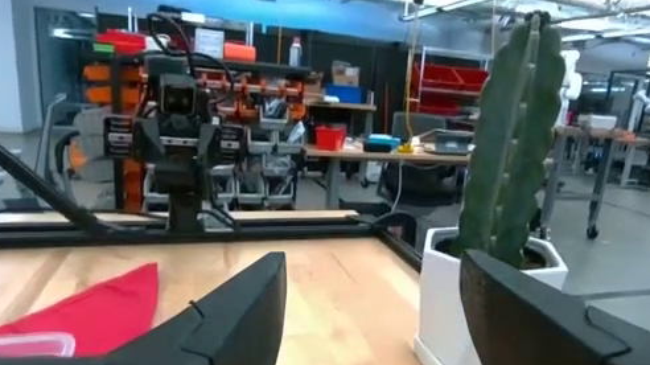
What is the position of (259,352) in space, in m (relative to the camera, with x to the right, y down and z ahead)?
(-0.012, 0.032, 0.080)

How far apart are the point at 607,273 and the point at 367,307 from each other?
3.231 metres

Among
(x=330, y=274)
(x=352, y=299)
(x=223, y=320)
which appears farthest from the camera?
(x=330, y=274)

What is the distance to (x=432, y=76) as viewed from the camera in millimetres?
4795

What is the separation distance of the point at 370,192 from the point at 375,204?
40.8cm

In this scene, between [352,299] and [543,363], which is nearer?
[543,363]

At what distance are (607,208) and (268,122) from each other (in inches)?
174.85

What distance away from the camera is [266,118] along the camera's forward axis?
243.5 cm

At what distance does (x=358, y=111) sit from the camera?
4400mm

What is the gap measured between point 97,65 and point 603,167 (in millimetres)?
4365

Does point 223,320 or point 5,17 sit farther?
point 5,17

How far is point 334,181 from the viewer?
3.247 m

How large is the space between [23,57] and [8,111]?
0.612m

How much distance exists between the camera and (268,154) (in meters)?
2.475

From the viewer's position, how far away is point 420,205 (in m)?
3.262

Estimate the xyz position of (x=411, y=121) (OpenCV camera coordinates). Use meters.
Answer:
(0.645, -0.455, 3.194)

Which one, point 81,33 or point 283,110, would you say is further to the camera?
point 81,33

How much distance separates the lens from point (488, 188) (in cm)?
39.9

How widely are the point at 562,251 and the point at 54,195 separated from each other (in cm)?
371.2

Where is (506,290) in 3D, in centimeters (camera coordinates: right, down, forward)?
(3.5, 2.0, 8.0)

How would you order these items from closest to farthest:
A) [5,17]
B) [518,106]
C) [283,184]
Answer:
[518,106] → [283,184] → [5,17]

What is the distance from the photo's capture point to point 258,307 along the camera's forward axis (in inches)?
3.07

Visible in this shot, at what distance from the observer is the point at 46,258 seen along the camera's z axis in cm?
64.0
